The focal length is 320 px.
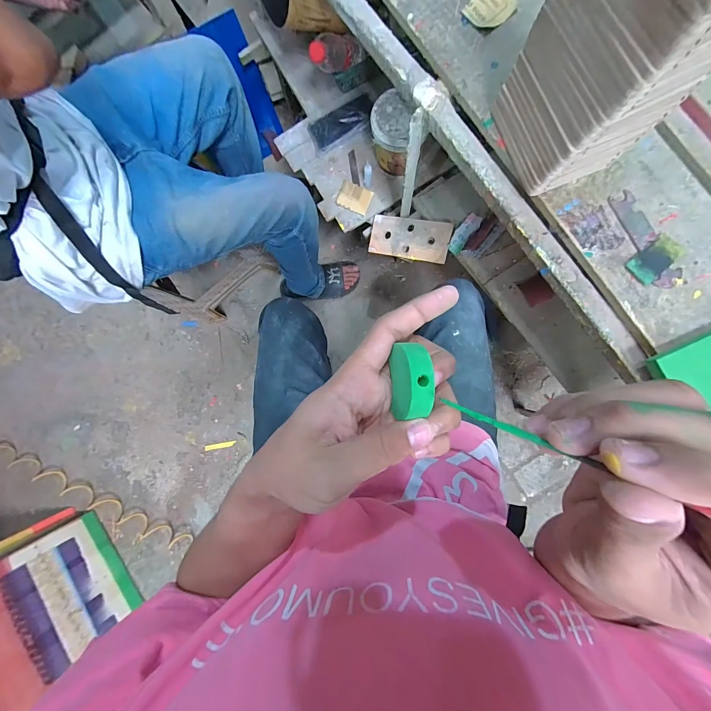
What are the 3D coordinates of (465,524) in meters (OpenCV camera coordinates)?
(0.106, 0.163, 0.310)

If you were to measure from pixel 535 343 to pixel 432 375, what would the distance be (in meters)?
0.635

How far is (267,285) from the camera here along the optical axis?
116.5 centimetres

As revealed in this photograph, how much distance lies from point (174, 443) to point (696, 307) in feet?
4.529

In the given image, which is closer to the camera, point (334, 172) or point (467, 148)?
point (467, 148)

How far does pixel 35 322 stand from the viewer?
1.230m

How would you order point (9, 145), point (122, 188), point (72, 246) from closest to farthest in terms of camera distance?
point (9, 145)
point (72, 246)
point (122, 188)

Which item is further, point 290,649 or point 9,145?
point 9,145

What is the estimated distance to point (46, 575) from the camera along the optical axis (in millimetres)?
1015

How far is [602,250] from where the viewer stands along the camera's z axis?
0.429 m

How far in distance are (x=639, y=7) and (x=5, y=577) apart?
173.4 cm

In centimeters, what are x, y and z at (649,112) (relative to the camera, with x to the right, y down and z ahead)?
(30.3, -25.0, 33.3)

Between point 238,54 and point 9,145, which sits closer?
point 9,145

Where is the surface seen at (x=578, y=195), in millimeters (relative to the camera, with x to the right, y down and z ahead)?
(302, -217, 438)

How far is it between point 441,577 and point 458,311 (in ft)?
1.348

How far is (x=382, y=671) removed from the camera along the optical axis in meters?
0.169

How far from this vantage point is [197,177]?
60.9 cm

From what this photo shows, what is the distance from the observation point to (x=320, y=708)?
152mm

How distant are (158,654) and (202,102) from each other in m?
0.838

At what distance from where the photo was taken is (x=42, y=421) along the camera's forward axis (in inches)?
49.09

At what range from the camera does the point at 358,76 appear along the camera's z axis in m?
0.811

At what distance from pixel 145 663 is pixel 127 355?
1.242 meters

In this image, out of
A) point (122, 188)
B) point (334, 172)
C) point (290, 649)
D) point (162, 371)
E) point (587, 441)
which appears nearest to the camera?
point (587, 441)
